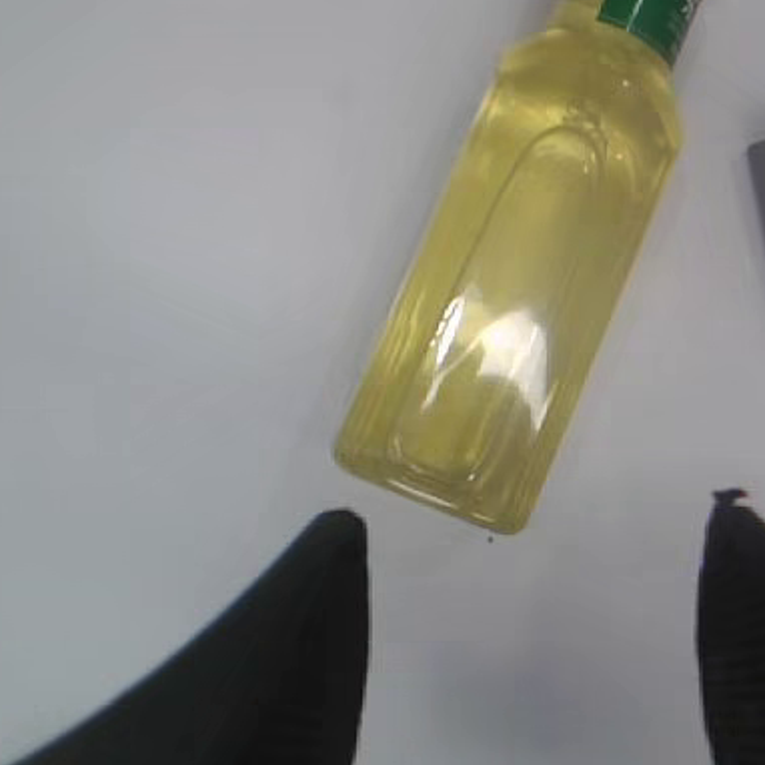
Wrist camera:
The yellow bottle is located sixteen centimetres from the end effector's fingertips.
